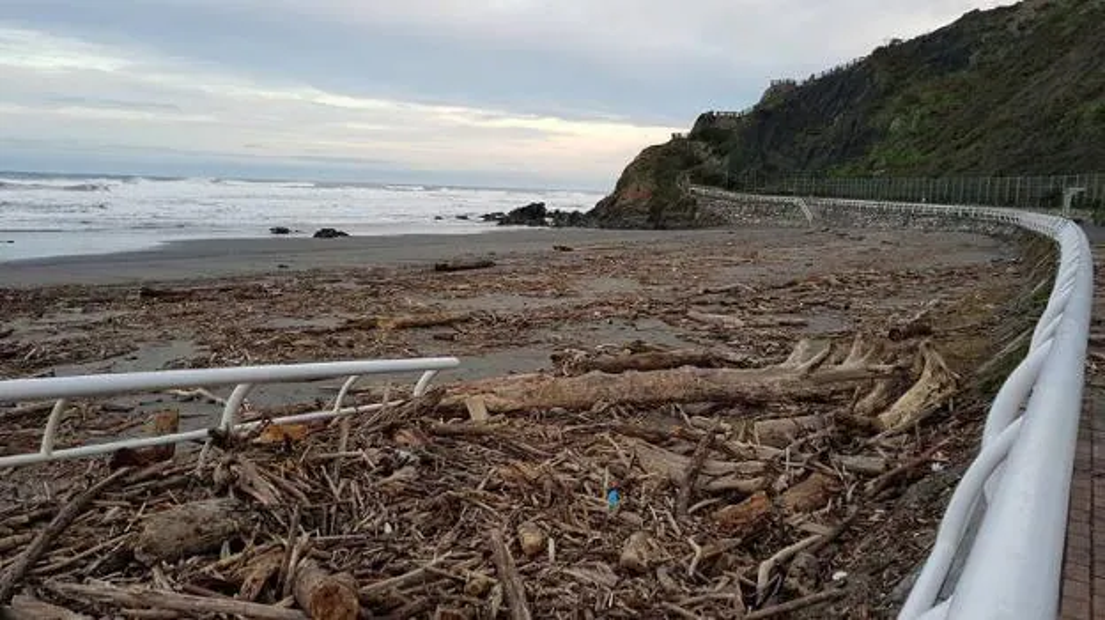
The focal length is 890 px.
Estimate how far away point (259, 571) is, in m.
3.395
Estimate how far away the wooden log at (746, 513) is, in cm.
436.3
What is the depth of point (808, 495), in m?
4.695
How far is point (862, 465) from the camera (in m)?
5.082
